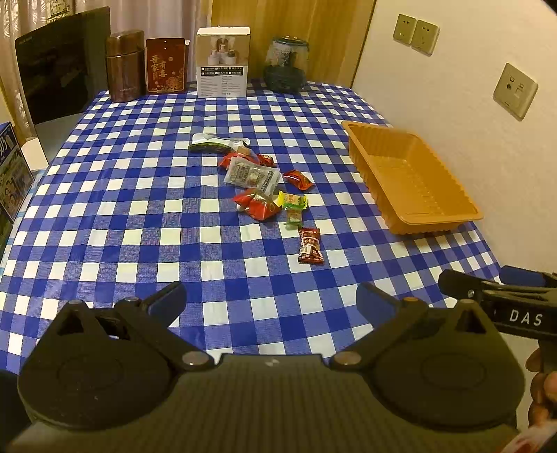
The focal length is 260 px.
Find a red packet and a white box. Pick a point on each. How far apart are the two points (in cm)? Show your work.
Red packet: at (292, 176), depth ≈ 41.9 cm
White box: at (221, 47), depth ≈ 52.6 cm
Difference across the image ≈ 38.2 cm
Depth difference = 52.6 - 41.9 = 10.7 cm
Straight-line distance = sqrt(difference across the image^2 + depth difference^2) = sqrt(38.2^2 + 10.7^2) = 39.7 cm
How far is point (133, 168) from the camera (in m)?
0.41
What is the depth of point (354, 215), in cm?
39.9
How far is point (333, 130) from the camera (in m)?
0.58
